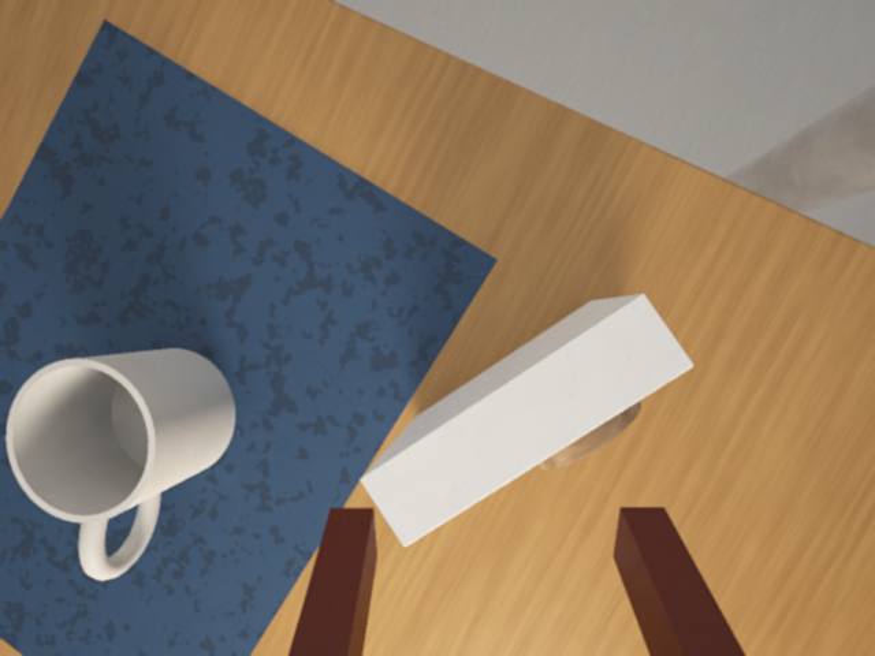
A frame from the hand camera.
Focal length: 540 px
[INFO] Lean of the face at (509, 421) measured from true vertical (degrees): 90
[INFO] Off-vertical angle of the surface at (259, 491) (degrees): 90
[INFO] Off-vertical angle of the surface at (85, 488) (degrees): 0
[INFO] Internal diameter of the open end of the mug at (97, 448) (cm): 6.5
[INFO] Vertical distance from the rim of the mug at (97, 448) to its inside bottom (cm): 5.9
